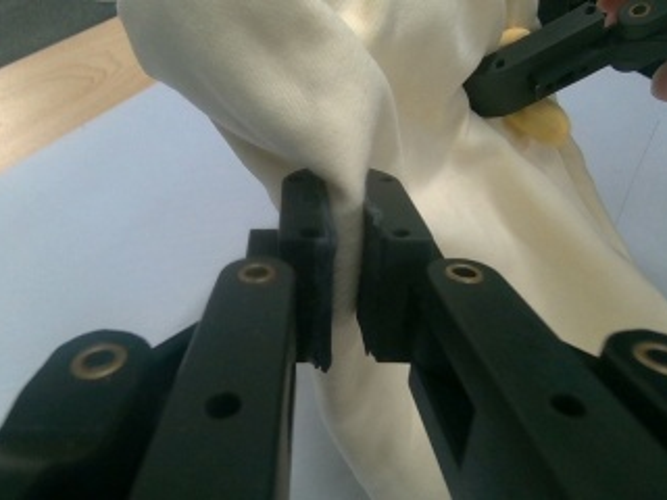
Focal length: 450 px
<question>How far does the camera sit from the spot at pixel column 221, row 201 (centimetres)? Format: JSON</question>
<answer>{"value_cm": 25.8}</answer>
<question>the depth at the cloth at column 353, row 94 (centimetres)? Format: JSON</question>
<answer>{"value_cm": 10.1}</answer>
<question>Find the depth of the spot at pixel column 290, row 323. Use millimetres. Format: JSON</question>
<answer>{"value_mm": 69}</answer>
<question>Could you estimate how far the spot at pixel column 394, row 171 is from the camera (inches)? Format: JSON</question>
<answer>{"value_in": 5.1}</answer>
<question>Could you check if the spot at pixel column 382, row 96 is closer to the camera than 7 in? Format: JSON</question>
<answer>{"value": true}</answer>
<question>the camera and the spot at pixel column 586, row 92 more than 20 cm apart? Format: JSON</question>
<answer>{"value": true}</answer>
